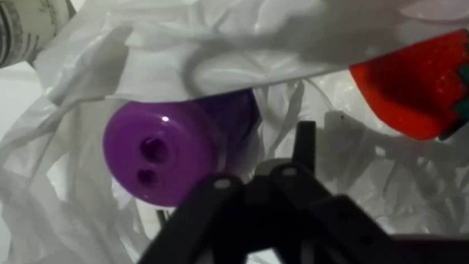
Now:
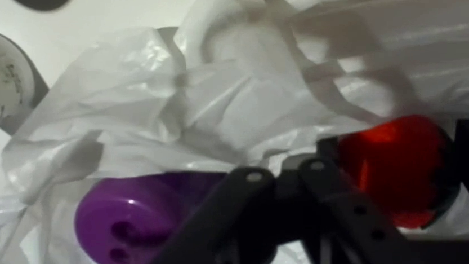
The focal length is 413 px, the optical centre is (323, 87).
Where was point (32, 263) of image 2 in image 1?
[59, 191]
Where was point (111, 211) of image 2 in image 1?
[143, 127]
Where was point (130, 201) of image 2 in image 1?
[162, 116]
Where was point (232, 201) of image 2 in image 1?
on the gripper
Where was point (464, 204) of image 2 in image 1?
out of view
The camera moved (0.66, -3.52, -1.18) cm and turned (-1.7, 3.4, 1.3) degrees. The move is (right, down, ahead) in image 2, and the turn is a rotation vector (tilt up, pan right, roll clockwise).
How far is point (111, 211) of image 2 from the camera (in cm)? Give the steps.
In image 1: (143, 127)
Lens distortion: small
Without the rotation = (143, 127) rotated by (1.7, -3.4, -1.3) degrees = (114, 120)
Parallax in y = 120 - 211 = -91 px
Pixels from centre = 120 - 87 = 33 px
Depth = (focal length * move down - pixels from centre * move ahead) / parallax = (413 * (-3.52) - 33 * (-1.18)) / (-91) = (-1453.76 - (-38.94)) / (-91) = -1414.82 / (-91) = 15.5 cm
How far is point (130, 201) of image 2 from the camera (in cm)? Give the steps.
In image 1: (162, 116)
Lens distortion: small
Without the rotation = (162, 116) rotated by (1.7, -3.4, -1.3) degrees = (134, 108)
Parallax in y = 108 - 201 = -93 px
Pixels from centre = 108 - 87 = 21 px
Depth = (focal length * move down - pixels from centre * move ahead) / parallax = (413 * (-3.52) - 21 * (-1.18)) / (-93) = (-1453.76 - (-24.78)) / (-93) = -1428.98 / (-93) = 15.4 cm
